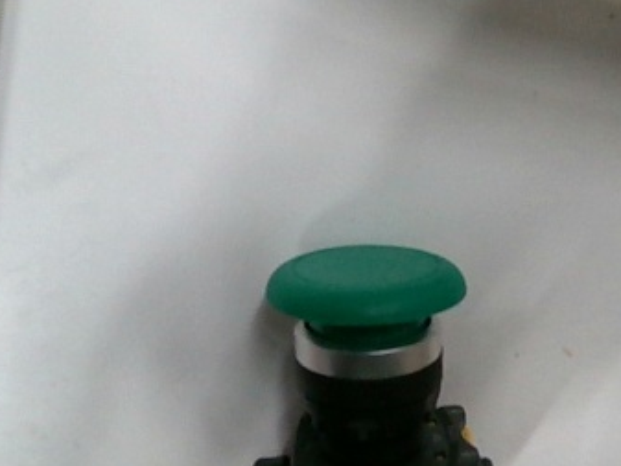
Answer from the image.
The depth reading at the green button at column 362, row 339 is 132 mm.
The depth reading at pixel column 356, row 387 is 131 mm.
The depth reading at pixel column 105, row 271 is 151 mm.
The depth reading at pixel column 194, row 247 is 154 mm.
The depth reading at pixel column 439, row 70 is 151 mm.
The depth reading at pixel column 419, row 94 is 151 mm.
